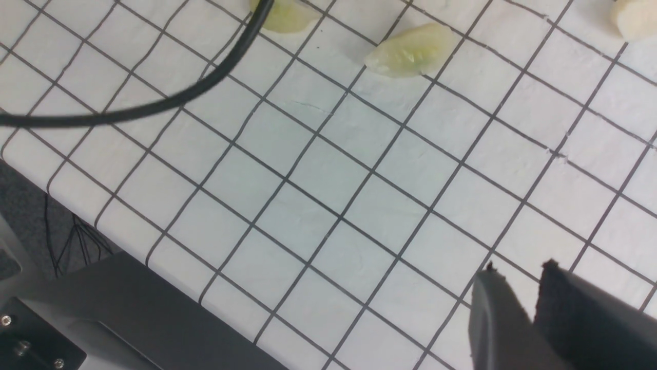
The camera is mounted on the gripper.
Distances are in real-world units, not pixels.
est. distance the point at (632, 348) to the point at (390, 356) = 24 cm
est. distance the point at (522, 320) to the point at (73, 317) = 54 cm
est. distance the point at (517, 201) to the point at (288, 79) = 18 cm
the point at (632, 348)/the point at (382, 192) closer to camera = the point at (632, 348)
